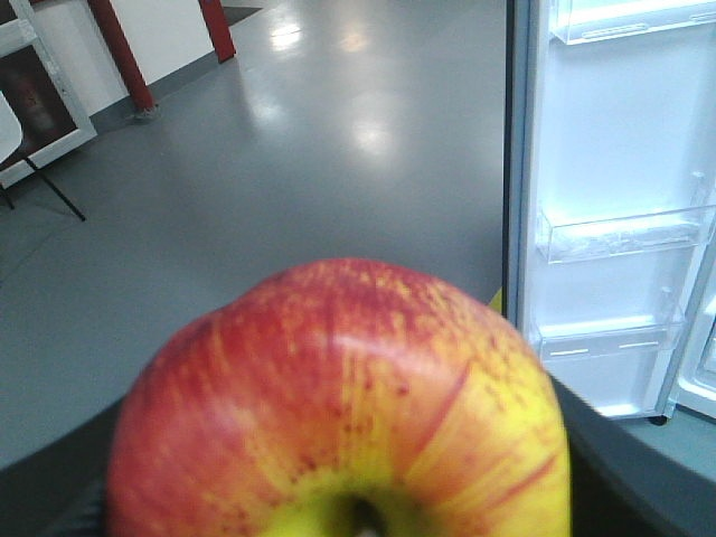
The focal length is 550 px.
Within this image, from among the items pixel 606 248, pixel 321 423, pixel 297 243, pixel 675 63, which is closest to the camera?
pixel 321 423

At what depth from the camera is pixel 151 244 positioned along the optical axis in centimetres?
245.7

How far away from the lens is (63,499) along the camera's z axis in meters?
0.07

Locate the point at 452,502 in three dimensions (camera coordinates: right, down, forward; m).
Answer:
(0.012, 0.032, 0.071)

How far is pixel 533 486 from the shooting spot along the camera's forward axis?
0.241 ft

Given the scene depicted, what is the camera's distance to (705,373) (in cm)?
138.3

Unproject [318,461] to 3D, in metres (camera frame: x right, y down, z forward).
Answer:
(-0.005, 0.027, 0.072)

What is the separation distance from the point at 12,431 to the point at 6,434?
0.90 inches

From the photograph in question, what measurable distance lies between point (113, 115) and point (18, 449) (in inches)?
88.33

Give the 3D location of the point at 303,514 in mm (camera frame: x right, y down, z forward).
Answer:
(-7, 35, 73)

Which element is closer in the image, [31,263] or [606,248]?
[606,248]

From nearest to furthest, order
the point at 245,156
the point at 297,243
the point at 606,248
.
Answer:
the point at 606,248 → the point at 297,243 → the point at 245,156

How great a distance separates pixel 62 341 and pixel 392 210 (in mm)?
1372

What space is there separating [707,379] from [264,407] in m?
1.61

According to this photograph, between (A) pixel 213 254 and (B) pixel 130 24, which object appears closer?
(A) pixel 213 254

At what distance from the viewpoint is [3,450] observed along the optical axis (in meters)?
1.73

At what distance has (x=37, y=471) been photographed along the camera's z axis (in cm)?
7.5

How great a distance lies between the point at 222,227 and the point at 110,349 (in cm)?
71.5

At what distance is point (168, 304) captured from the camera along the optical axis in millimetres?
2124

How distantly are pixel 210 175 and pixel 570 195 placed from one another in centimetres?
222.2

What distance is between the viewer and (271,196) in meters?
2.60

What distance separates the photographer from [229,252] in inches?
91.24

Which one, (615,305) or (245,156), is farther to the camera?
(245,156)
